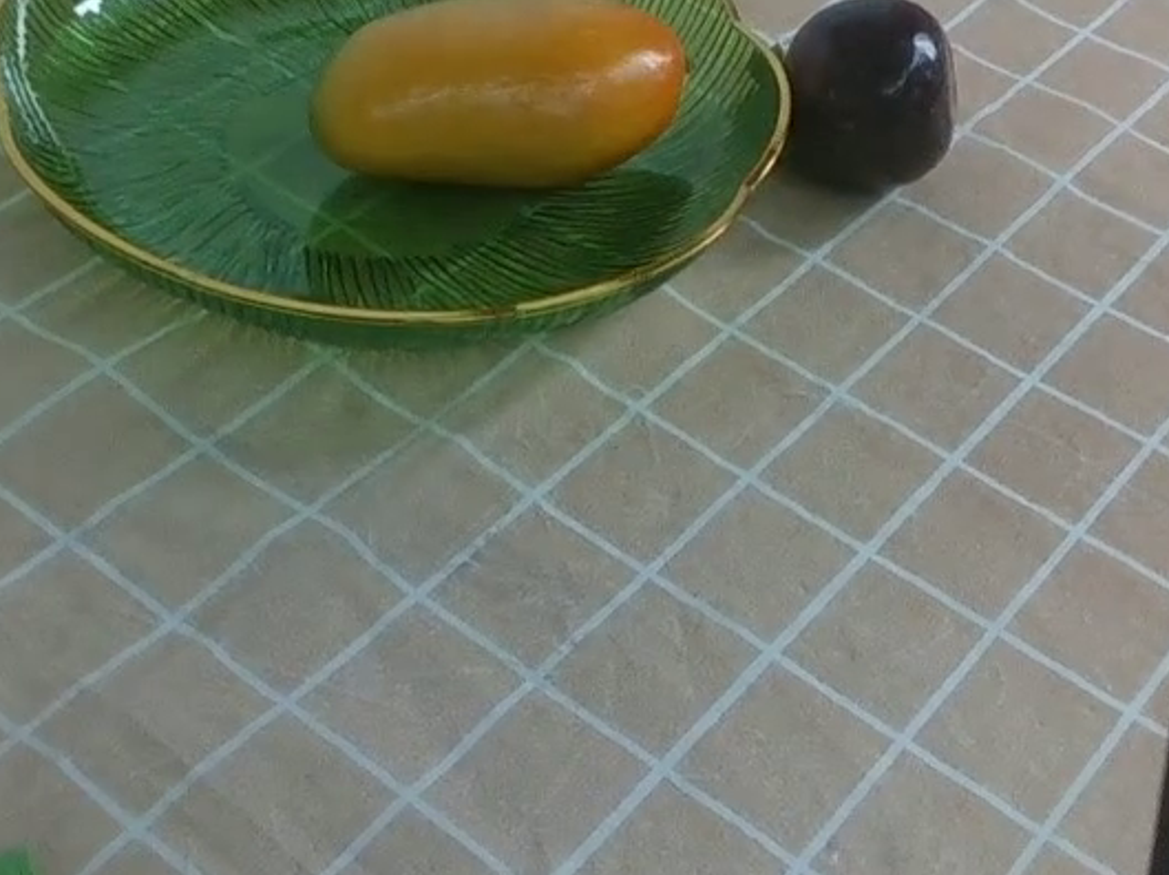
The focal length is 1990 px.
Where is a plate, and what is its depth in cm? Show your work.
Location: (164, 34)
Edges: (0, 134), (784, 70)
Size in the image = sqrt((784 - 0)^2 + (134 - 70)^2) = 787 px
True size ≈ 24.7 cm
Depth = focal length * true size / size in the image = 1990 * 24.7 / 787 = 62.5 cm
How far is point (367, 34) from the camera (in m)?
0.622
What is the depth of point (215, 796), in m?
0.467
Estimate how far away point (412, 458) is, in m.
0.563
